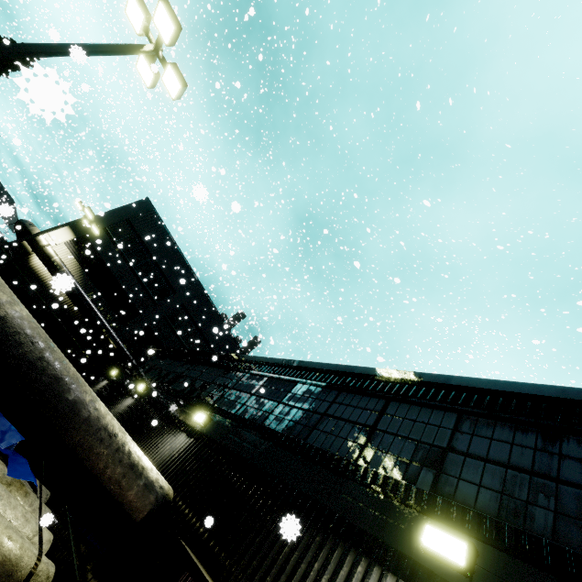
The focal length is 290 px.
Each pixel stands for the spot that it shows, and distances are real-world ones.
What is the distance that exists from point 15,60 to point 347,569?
149 ft

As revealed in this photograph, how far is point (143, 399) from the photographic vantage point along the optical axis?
11.3m

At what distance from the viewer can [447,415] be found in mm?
4697

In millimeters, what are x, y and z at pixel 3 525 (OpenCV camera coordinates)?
(-4745, 3866, 4831)

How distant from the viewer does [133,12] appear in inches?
313

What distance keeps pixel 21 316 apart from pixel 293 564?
5.32 m

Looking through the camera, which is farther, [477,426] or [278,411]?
[278,411]

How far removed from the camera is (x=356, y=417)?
5.56 meters

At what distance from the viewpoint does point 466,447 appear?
4119 mm

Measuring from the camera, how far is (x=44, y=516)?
129 inches

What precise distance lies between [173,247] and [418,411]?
24654 mm

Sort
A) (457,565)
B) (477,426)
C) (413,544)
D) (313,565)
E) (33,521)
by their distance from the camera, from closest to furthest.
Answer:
(457,565)
(413,544)
(313,565)
(477,426)
(33,521)

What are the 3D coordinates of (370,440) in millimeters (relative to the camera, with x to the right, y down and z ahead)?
(1342, 2533, 4967)

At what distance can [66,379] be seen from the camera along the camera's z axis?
4826 millimetres

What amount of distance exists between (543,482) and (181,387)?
10380mm

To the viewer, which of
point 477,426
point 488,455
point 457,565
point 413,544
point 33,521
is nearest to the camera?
point 457,565

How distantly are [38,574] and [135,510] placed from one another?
1755 millimetres

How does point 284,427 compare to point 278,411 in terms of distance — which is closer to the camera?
point 284,427

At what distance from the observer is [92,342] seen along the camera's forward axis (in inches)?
825

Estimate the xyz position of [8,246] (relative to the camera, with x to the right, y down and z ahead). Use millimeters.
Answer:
(-16644, -2630, 17265)

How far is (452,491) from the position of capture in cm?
371

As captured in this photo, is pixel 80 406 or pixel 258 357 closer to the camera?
pixel 80 406

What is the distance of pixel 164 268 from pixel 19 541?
854 inches
